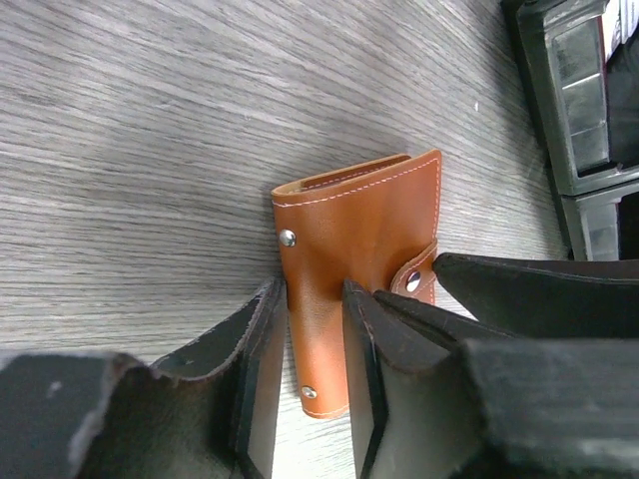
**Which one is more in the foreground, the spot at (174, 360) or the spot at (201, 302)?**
the spot at (174, 360)

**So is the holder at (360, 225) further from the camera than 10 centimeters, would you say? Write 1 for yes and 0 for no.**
1

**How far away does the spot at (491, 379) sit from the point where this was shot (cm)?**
3.3 centimeters

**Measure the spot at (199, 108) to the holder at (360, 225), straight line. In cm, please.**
6.6 centimeters

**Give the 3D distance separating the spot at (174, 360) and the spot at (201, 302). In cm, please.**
6.1 centimeters

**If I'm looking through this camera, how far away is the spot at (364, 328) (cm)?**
9.4 centimeters

